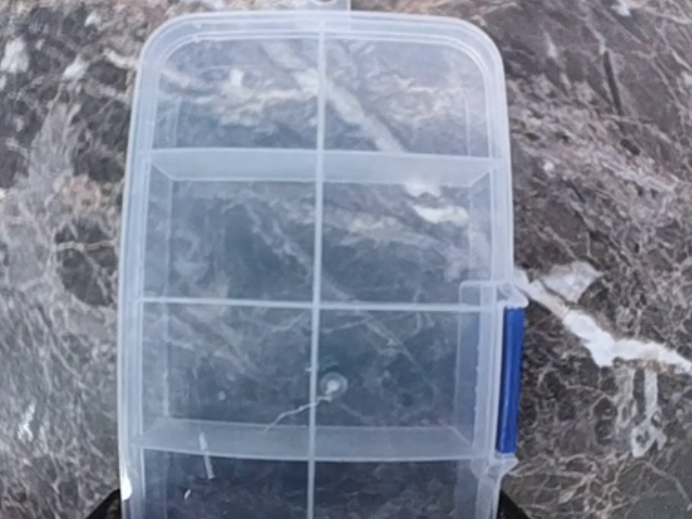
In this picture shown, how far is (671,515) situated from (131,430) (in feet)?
0.424

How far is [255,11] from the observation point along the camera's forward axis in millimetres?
104

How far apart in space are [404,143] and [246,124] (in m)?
0.033

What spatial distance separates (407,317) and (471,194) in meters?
0.029

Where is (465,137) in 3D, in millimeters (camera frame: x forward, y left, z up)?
(104, -25, 26)

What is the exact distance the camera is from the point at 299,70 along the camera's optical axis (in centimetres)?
10.3

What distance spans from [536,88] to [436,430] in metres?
0.077

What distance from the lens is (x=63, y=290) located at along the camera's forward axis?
3.87 inches

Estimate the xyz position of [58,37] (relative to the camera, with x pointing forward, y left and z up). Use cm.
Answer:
(10.2, 6.9, 5.4)

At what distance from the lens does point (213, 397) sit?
98 mm

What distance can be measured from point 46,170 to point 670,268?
0.477 ft

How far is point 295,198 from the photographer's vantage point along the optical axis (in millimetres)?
101

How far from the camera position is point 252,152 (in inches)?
4.00

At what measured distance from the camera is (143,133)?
100 mm

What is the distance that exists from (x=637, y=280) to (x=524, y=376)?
3.5 cm

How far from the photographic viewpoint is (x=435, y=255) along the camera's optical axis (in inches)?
4.01

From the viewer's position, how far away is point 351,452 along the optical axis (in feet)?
0.315

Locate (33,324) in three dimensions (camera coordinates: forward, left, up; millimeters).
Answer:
(97, 69, -15)
